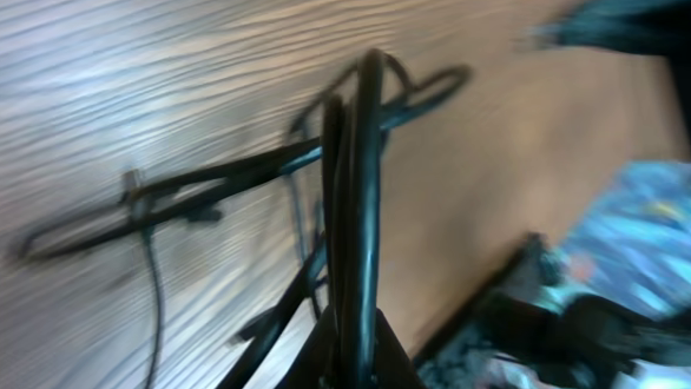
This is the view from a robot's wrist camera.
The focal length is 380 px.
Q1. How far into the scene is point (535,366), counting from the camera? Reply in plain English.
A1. Around 360 millimetres.

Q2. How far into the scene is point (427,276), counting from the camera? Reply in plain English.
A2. Around 422 millimetres.

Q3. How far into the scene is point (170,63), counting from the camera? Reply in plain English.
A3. Around 268 millimetres.

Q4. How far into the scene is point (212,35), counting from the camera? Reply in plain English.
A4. Around 283 millimetres.

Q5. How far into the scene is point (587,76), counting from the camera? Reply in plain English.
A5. Around 613 millimetres.

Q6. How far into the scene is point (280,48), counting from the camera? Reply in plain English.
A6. Around 313 millimetres.

